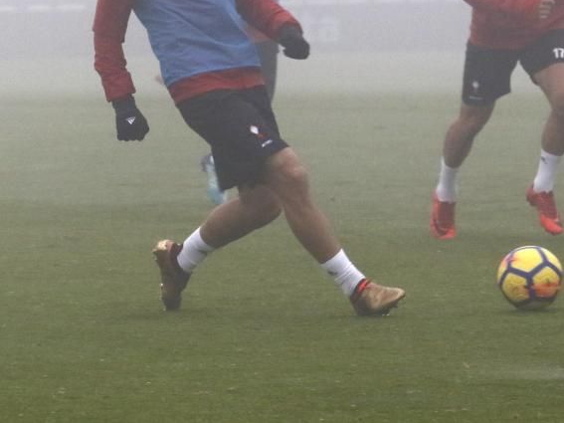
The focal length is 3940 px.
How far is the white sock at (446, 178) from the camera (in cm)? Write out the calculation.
Edges: (443, 160), (439, 200)
True span ≈ 20.6 cm
Apparent span = √((443 − 439)² + (200 − 160)²) = 40 px
Depth = focal length × true span / apparent span = 3940 × 20.6 / 40 = 2029.1 cm
